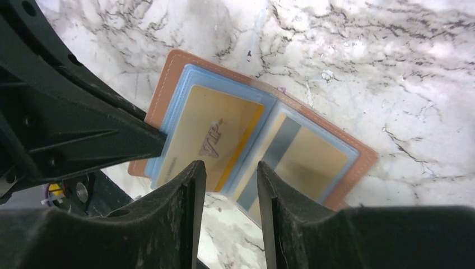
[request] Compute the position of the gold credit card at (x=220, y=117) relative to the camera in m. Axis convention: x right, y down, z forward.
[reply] -0.013, -0.013, 0.167
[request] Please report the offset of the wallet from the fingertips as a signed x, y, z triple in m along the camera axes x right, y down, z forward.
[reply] 0.001, -0.028, 0.025
